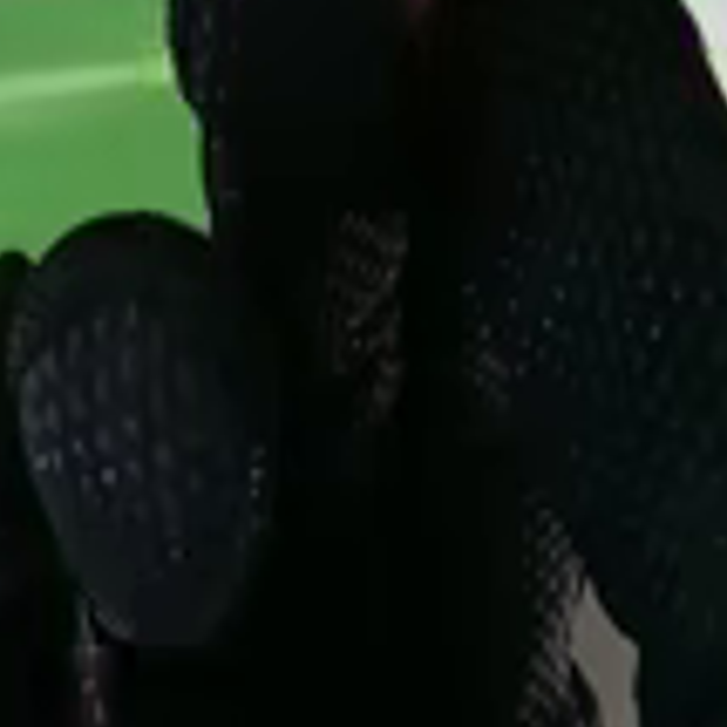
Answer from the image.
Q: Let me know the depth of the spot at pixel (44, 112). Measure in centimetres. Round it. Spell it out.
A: One hundred eighteen centimetres.
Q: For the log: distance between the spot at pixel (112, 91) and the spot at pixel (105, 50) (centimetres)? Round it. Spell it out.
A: Four centimetres.
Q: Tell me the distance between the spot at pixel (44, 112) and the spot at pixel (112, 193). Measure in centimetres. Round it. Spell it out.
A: Thirteen centimetres.
